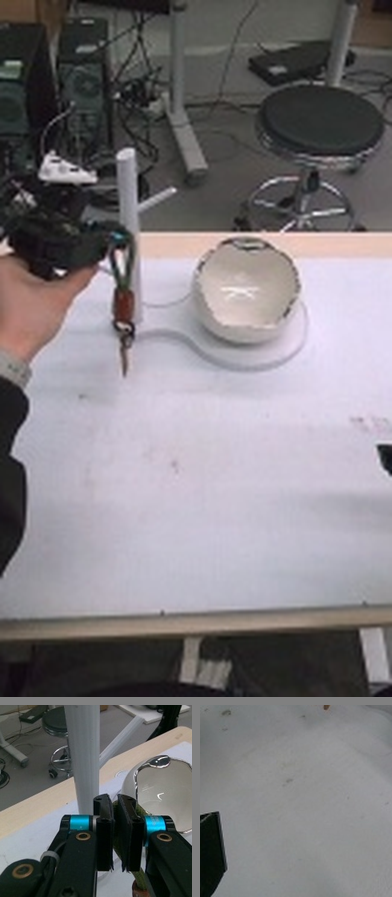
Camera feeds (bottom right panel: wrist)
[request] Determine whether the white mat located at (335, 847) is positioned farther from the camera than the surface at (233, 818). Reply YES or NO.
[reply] NO
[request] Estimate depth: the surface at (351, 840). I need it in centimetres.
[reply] Its depth is about 26.2 cm.
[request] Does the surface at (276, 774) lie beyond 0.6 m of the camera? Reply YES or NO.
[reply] NO
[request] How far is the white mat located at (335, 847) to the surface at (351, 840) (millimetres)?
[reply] They're about 18 mm apart.
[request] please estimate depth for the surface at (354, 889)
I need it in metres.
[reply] Estimated at 0.228 m.
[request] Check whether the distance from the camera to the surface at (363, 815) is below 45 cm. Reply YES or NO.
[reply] YES
